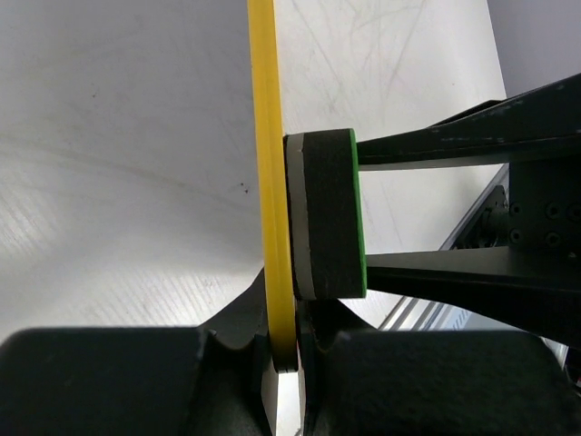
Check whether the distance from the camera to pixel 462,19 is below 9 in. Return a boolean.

False

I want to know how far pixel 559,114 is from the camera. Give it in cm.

7.3 cm.

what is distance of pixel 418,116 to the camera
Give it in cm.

43.9 cm.

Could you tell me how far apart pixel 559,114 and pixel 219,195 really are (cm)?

21.5 cm.

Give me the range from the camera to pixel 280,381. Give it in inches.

11.6 in.

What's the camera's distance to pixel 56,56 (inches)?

7.7 in.

